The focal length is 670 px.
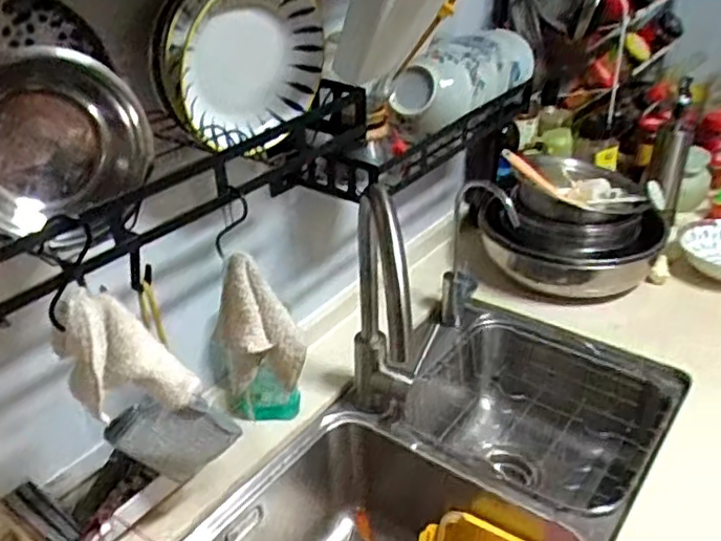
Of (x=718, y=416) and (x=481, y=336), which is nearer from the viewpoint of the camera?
(x=718, y=416)

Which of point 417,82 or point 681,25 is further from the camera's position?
point 681,25

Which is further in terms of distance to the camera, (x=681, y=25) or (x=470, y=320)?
(x=681, y=25)

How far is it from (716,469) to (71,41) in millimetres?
838

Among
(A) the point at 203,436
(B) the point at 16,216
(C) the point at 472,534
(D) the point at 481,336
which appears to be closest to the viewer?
(B) the point at 16,216

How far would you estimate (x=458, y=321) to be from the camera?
1049 millimetres

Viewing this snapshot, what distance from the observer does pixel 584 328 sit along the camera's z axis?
1.004 m

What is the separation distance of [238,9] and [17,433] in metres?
0.459

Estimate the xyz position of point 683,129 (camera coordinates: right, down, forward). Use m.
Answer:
(0.552, -0.241, 1.150)

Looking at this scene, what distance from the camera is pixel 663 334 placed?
0.979 m

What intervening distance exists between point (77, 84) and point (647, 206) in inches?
32.88

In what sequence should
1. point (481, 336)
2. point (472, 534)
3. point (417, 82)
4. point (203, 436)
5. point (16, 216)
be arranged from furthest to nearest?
point (481, 336), point (417, 82), point (472, 534), point (203, 436), point (16, 216)

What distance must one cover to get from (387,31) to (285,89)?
0.138m

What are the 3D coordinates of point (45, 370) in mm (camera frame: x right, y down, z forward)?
(-304, 96, 649)

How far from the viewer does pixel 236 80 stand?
689mm

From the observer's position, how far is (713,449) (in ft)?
2.744

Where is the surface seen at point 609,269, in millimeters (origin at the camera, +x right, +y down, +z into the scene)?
(376, -1, 1017)

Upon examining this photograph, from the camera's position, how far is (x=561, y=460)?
988 millimetres

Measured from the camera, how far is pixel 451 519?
33.01 inches

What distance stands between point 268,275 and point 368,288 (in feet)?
0.615

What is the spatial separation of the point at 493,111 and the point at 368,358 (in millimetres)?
416

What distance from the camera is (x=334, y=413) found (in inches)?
35.66

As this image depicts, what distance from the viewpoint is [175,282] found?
2.596ft
